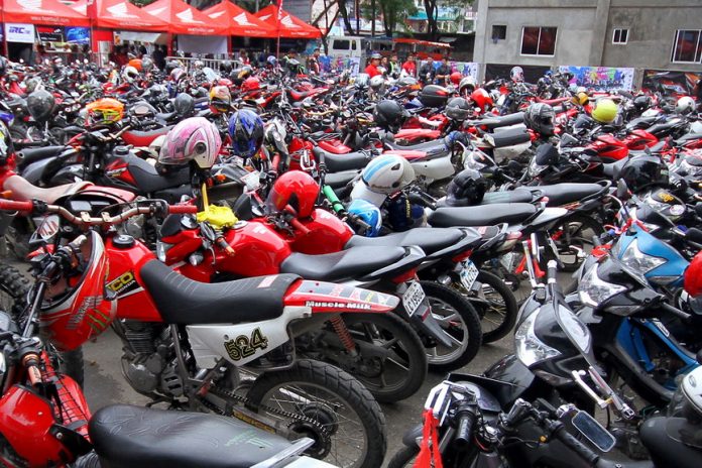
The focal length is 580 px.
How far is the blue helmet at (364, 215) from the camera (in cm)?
434.0
